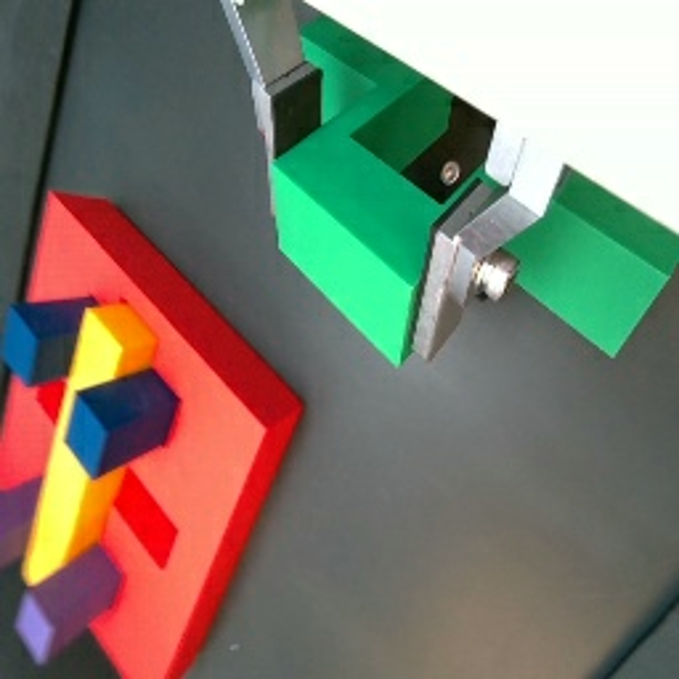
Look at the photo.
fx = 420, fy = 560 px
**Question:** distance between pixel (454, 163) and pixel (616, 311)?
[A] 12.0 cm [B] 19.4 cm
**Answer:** A

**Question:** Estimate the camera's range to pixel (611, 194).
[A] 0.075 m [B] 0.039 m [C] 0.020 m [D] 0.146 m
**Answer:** D

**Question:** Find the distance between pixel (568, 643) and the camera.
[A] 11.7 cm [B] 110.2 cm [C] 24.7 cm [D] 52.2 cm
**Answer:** C

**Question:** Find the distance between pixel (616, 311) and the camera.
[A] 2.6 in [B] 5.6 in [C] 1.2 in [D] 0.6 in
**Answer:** B

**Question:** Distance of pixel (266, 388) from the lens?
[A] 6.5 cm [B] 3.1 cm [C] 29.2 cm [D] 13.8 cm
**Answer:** C

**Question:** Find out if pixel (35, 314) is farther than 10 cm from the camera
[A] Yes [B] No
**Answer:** A

